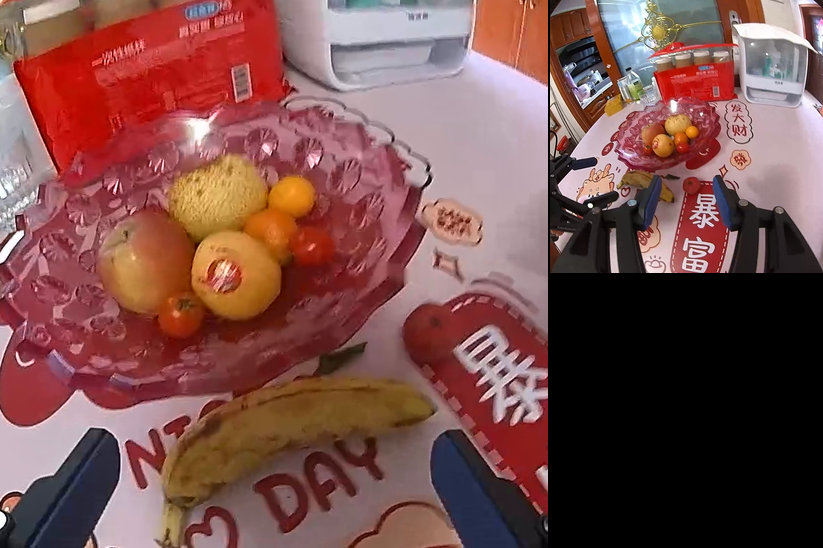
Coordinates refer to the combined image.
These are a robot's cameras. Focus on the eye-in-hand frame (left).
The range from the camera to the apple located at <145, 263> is 24.6 cm.
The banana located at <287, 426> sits 20.2 cm from the camera.
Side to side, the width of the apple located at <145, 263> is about 6.1 cm.
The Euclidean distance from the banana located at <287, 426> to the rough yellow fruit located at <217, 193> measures 16.1 cm.
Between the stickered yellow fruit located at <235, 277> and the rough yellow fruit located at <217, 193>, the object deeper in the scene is the rough yellow fruit.
